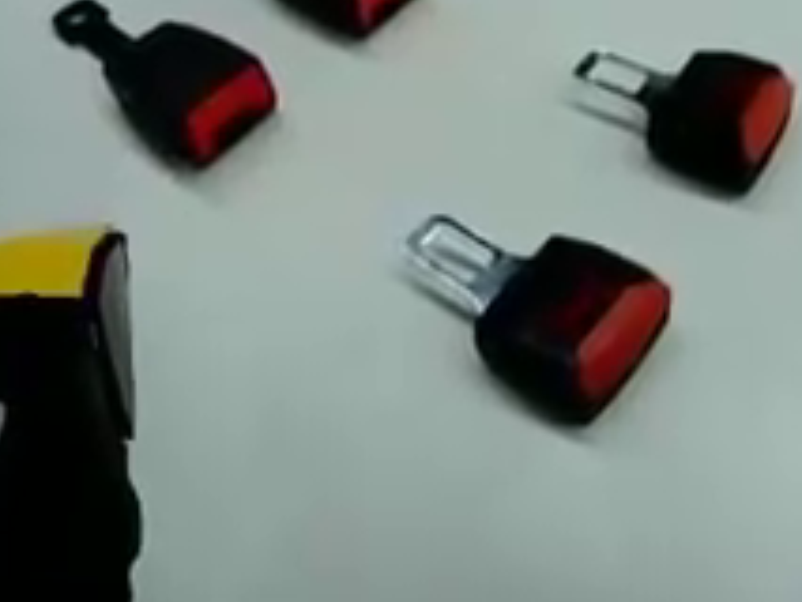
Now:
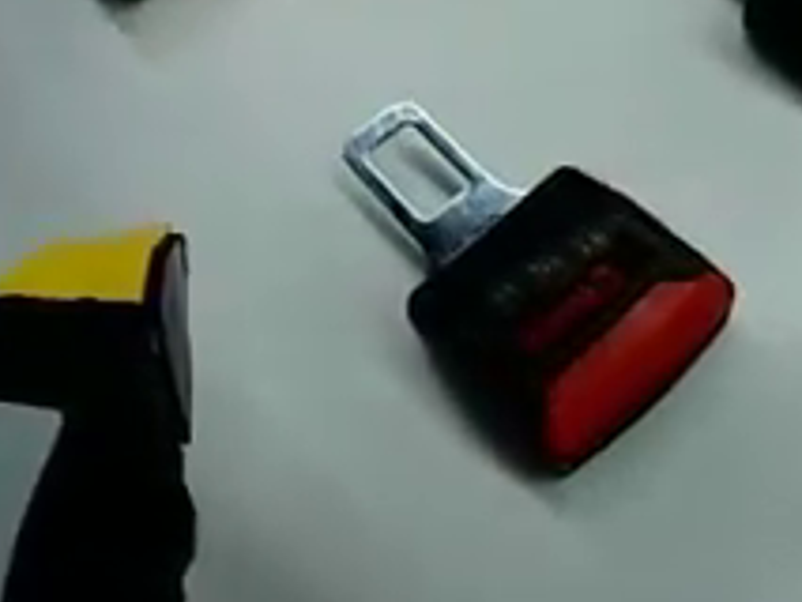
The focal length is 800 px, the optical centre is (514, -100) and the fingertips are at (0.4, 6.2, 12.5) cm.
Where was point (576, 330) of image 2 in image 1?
[582, 315]
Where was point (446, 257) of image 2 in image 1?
[484, 302]
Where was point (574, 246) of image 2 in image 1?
[570, 271]
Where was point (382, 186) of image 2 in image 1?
[430, 268]
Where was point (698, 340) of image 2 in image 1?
[657, 323]
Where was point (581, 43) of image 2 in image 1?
[540, 168]
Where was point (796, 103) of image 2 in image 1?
[688, 190]
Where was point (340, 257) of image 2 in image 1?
[408, 317]
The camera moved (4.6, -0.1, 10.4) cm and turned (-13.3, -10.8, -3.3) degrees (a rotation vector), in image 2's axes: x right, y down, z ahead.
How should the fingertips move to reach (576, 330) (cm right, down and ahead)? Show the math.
In image 1: (582, 315)
Lens distortion: too large to triangulate
Depth by eye ≈ 12.6 cm
Right of the camera ≈ 1.1 cm
Down from the camera ≈ 7.6 cm
From the fingertips = (right, down, depth) - fingertips = (1.1, 7.6, 12.6) - (0.4, 6.2, 12.5) = (0.7, 1.4, 0.1) cm
Between the fingers? maybe
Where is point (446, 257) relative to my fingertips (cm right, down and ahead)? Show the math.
In image 1: (484, 302)
Lens distortion: significant, but it mostly cancels in the depth
Corrected for the turn = (484, 302) rotated by (13.3, 10.8, 3.3) degrees = (616, 94)
Disparity in x = 616 - 446 = 170 px
Pixels from centre = 616 - 514 = 102 px
Depth = (focal length · move right - pixels from centre · move ahead) / disparity = (800 · 4.6 - 102 · 10.4) / 170 = (3680 - 1060.8) / 170 = 2619.2 / 170 = 15.4 cm
Right of the camera ≈ -1.4 cm
Down from the camera ≈ 7.4 cm
From the fingertips = (right, down, depth) - fingertips = (-1.4, 7.4, 15.4) - (0.4, 6.2, 12.5) = (-1.8, 1.2, 2.9) cm
Between the fingers? no
